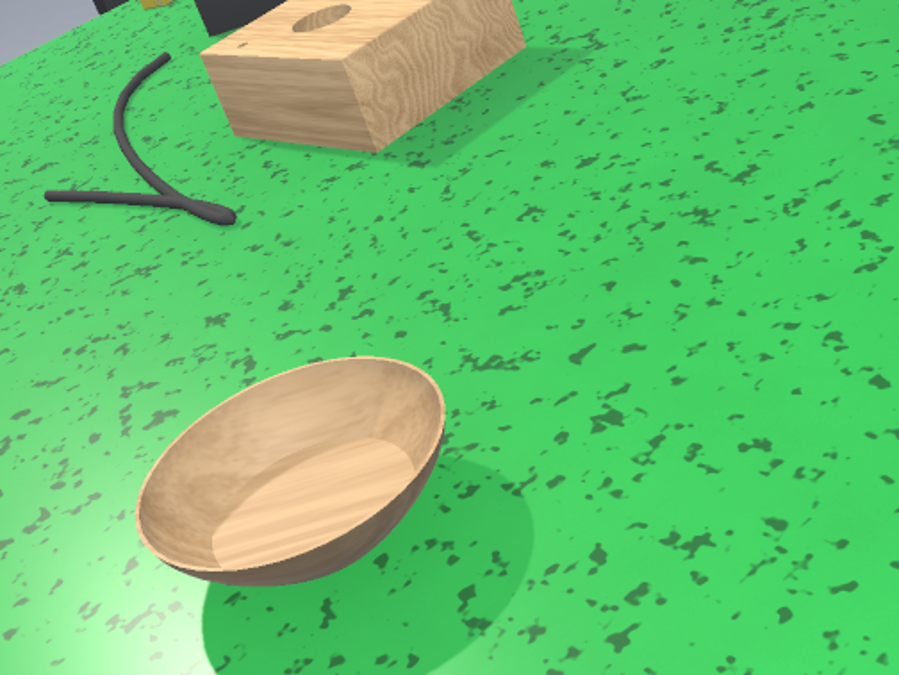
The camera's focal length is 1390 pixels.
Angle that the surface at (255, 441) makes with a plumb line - 42 deg
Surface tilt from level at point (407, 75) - 90 deg
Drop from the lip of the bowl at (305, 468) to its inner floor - 1.7 cm
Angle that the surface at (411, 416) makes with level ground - 49 deg
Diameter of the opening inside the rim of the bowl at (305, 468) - 7.9 cm
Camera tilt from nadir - 60 deg
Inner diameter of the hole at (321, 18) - 2.7 cm
